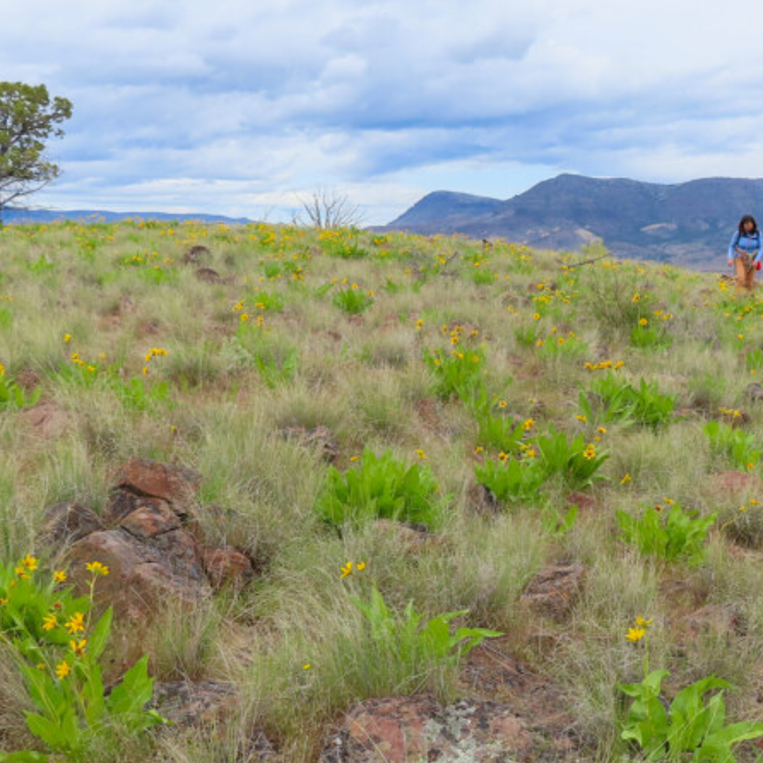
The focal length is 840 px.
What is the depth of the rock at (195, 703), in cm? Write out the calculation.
Edge pixels: (152, 702), (237, 704)
True size: about 29.9 cm
Size in pixels = sqrt((237 - 152)^2 + (704 - 702)^2) = 85 px
Depth = focal length * true size / size in pixels = 840 * 29.9 / 85 = 295.5 cm
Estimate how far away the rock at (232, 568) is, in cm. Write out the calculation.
Edge pixels: (203, 568), (256, 568)
True size: about 24.2 cm
Size in pixels = 256 - 203 = 53 px
Depth = focal length * true size / size in pixels = 840 * 24.2 / 53 = 383.5 cm
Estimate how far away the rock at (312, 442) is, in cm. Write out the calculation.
Edge pixels: (282, 426), (338, 460)
True size: about 41.2 cm
Size in pixels = sqrt((338 - 282)^2 + (460 - 426)^2) = 66 px
Depth = focal length * true size / size in pixels = 840 * 41.2 / 66 = 524.4 cm
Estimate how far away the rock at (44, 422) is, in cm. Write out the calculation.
Edge pixels: (18, 420), (70, 420)
True size: about 31.3 cm
Size in pixels = 70 - 18 = 52 px
Depth = focal length * true size / size in pixels = 840 * 31.3 / 52 = 505.6 cm
